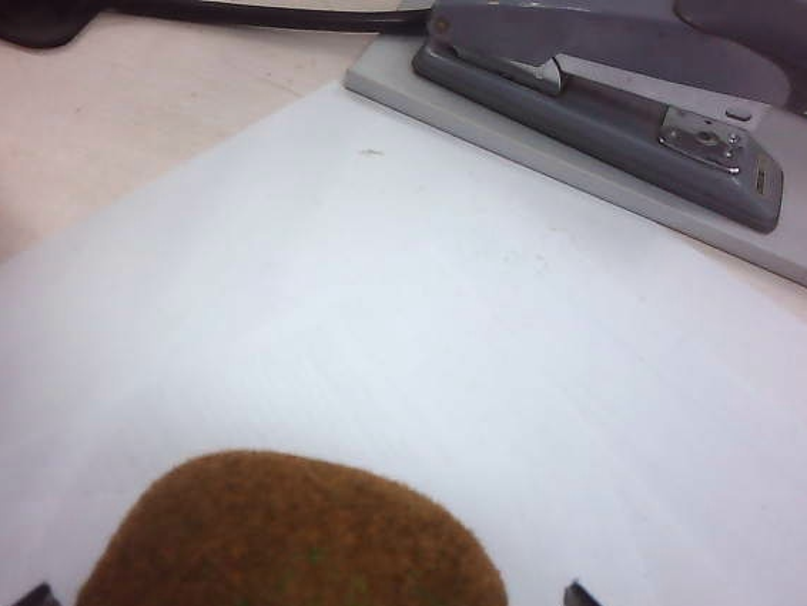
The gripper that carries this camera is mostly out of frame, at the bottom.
Prompt: What movement along the gripper's own three axes takes its tips to the brown kiwi? Answer in a sentence.
Response: Relative to the jaws and in their own frame, the brown kiwi is 0.7 cm to the left, 0.5 cm up and 0.0 cm forward.

Prompt: How far forward until the jaws are level with the stapler? Answer in a sentence.
Response: Along the gripper's pointing direction, the stapler lies ahead of the fingertips by 15.8 cm.

Prompt: how much to nudge the hand left or right for the stapler
Answer in a sentence.
Response: Lining my fingers up with the stapler takes a sideways move of 9.8 cm to the right.

Prompt: vertical gripper-frame offset to the stapler? Answer in a sentence.
Response: In the wrist camera image, the vertical offset of the stapler from the gripper's pointing line is 4.2 cm up.

